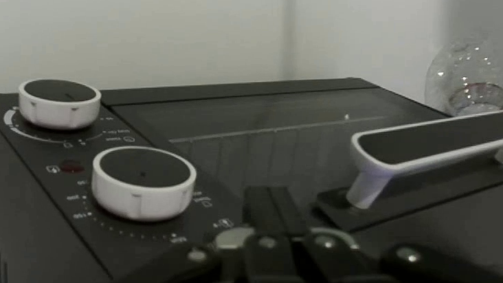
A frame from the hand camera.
Q1. If a robot that mixes up left and right were told to grab the one on the right in this view, which of the bottom knob at [141, 175] or the top knob at [59, 102] would it grab?
A1. the top knob

Q2. Turning the picture 90 degrees anticlockwise into portrait, which half would hold the oven handle at [395, 151], the bottom or top?
A2. top

Q3. Suppose the oven handle at [395, 151] gets packed so it sits right over the top knob at [59, 102]. In the photo, does the oven handle at [395, 151] move left or right?
A3. left

